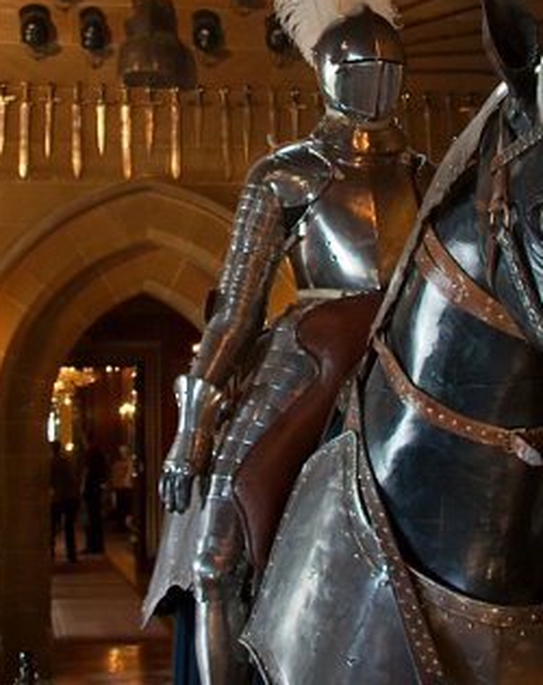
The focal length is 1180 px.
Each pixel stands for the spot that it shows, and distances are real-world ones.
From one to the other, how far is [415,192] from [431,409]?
1082 millimetres

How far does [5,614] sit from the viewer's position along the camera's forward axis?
712 cm

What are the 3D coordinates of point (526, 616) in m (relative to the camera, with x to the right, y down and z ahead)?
(0.35, 0.37, 1.65)

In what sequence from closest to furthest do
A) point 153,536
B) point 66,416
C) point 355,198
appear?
point 355,198 → point 153,536 → point 66,416

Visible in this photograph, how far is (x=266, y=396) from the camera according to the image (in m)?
2.31

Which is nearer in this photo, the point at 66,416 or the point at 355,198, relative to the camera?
the point at 355,198

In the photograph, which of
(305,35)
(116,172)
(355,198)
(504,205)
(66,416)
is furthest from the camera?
(66,416)

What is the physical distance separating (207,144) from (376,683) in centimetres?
601

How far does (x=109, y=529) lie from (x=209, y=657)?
16495mm

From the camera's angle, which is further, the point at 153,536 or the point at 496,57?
the point at 153,536

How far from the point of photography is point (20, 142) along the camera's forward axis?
7.18 metres

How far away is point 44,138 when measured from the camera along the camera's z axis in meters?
7.21

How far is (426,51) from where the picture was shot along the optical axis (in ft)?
25.1

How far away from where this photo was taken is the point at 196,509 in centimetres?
254

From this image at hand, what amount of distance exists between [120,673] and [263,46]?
3.94m

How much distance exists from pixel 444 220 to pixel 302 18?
152 centimetres

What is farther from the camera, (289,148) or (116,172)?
(116,172)

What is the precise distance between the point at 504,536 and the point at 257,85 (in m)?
6.13

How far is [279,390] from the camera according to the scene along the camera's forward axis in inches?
90.3

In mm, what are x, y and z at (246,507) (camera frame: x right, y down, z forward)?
(-44, 294, 2148)

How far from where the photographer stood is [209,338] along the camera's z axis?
97.8 inches

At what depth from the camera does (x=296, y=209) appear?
2.60 metres

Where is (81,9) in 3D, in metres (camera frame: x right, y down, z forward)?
(-1.18, -2.07, 7.28)
